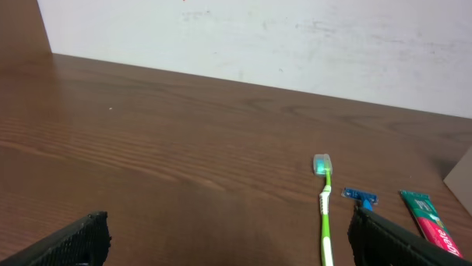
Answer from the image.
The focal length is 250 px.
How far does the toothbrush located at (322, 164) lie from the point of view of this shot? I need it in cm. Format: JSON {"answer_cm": 36}
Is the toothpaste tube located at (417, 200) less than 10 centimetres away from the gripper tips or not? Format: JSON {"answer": false}
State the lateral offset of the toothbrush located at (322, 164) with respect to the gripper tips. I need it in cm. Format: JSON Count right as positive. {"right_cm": 14}
